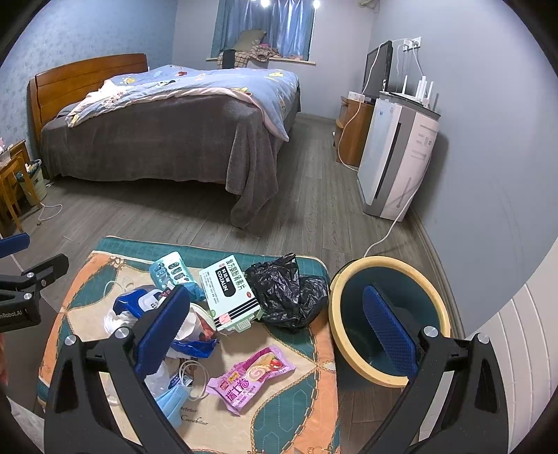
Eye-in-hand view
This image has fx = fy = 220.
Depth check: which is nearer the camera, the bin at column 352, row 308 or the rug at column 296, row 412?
rug

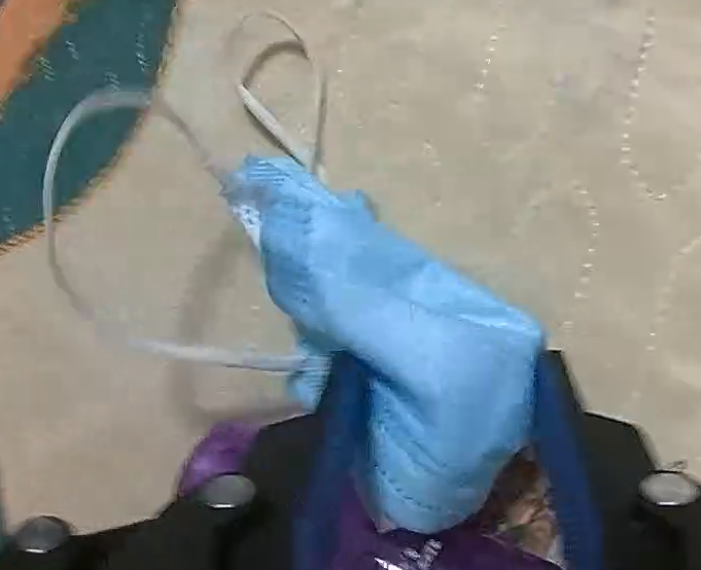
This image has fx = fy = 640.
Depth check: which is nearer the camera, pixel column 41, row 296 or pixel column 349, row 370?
pixel column 349, row 370

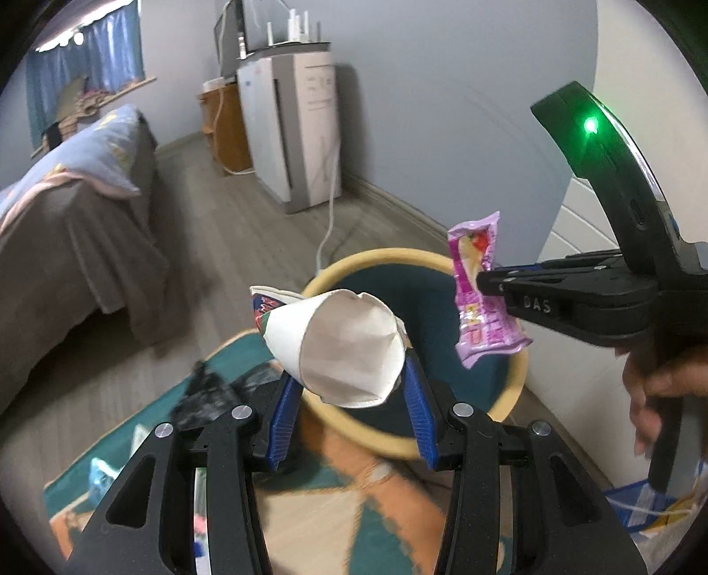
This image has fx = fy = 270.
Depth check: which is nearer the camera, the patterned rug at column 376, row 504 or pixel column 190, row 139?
patterned rug at column 376, row 504

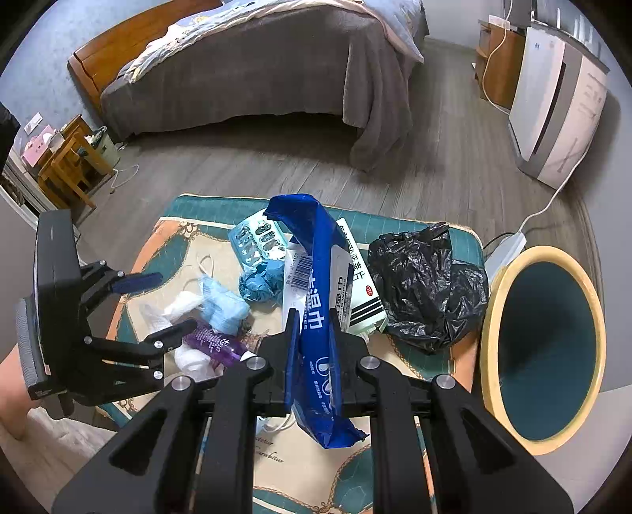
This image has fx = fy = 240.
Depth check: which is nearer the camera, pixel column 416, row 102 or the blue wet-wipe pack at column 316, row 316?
blue wet-wipe pack at column 316, row 316

